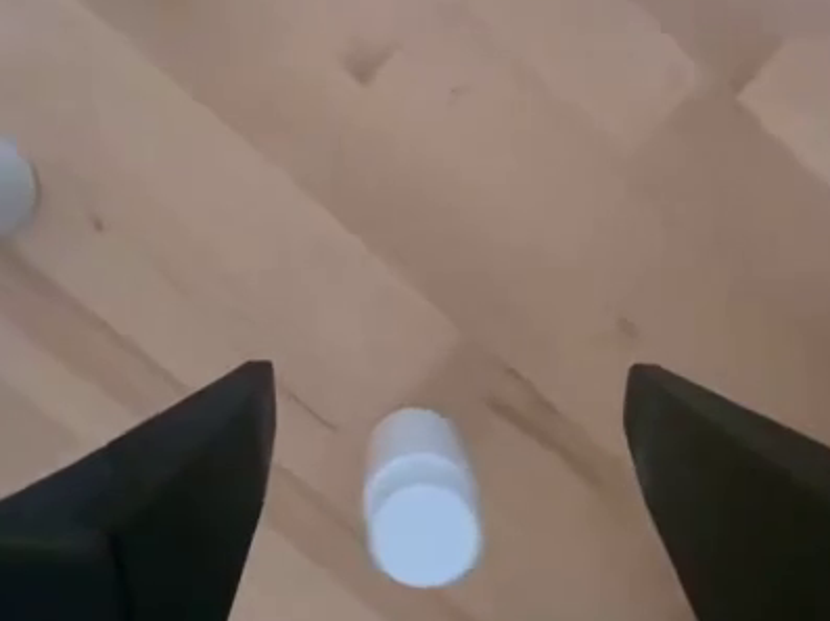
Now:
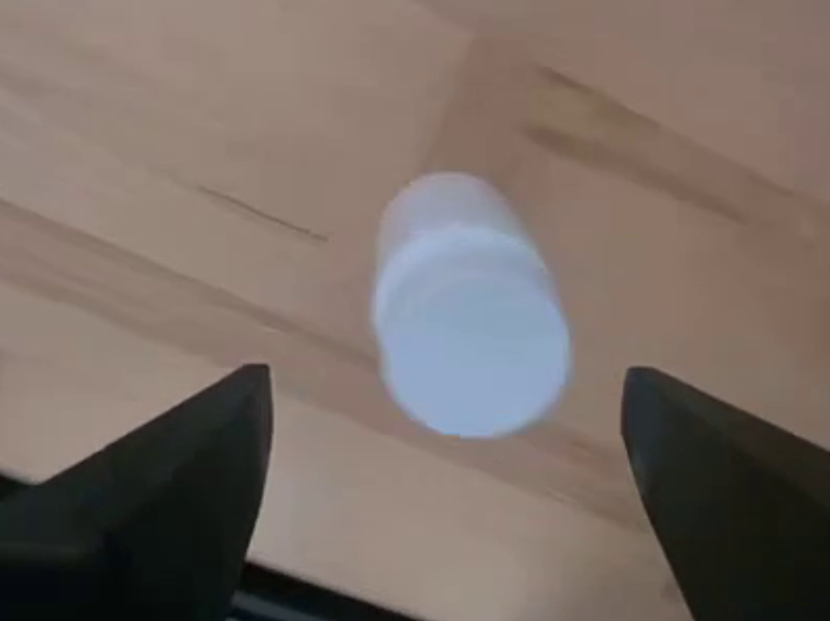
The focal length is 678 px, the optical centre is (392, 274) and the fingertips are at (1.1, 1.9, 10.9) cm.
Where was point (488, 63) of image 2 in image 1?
[469, 351]
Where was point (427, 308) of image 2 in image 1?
[400, 508]
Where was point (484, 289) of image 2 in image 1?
[442, 497]
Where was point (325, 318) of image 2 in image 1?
[331, 495]
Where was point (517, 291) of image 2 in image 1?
[452, 504]
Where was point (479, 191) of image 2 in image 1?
[445, 428]
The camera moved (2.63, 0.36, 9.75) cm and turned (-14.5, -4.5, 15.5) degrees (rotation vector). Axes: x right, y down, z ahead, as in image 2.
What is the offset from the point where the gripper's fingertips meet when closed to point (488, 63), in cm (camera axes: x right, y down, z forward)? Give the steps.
In image 1: (469, 351)
Lens distortion: small
With the camera's turn undone = (469, 351) rotated by (14.5, 4.5, -15.5) degrees = (519, 149)
Shift in y = 149 - 63 = 86 px
Pixels from centre = 149 - 274 = -125 px
Depth = (focal length * move down - pixels from centre * move ahead) / shift = (678 * 0.36 - (-125) * 9.75) / 86 = (244.08 - (-1218.75)) / 86 = 1462.83 / 86 = 17.0 cm
Right of the camera = (x - centre x) * depth / focal length = (488 - 392) * 17.0 / 678 = 2.4 cm
Down from the camera = (y - centre y) * depth / focal length = (63 - 274) * 17.0 / 678 = -5.3 cm
Offset = (right, down, depth) - fingertips = (2.4, -5.3, 17.0) - (1.1, 1.9, 10.9) = (1.3, -7.2, 6.1) cm
If I closed now, would that point be between the fingertips? no
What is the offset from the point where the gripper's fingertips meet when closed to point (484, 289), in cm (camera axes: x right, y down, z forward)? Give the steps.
In image 1: (442, 497)
Lens distortion: small
With the camera's turn undone = (442, 497) rotated by (14.5, 4.5, -15.5) degrees = (526, 294)
Shift in x = 526 - 484 = 42 px
Pixels from centre = 526 - 392 = 134 px
Depth = (focal length * move right - pixels from centre * move ahead) / shift = (678 * 2.63 - 134 * 9.75) / 42 = (1783.14 - 1306.5) / 42 = 476.64 / 42 = 11.3 cm
Right of the camera = (x - centre x) * depth / focal length = (484 - 392) * 11.3 / 678 = 1.5 cm
Down from the camera = (y - centre y) * depth / focal length = (289 - 274) * 11.3 / 678 = 0.2 cm
Offset = (right, down, depth) - fingertips = (1.5, 0.2, 11.3) - (1.1, 1.9, 10.9) = (0.4, -1.7, 0.4) cm
If I closed now, would that point be between the fingertips? maybe
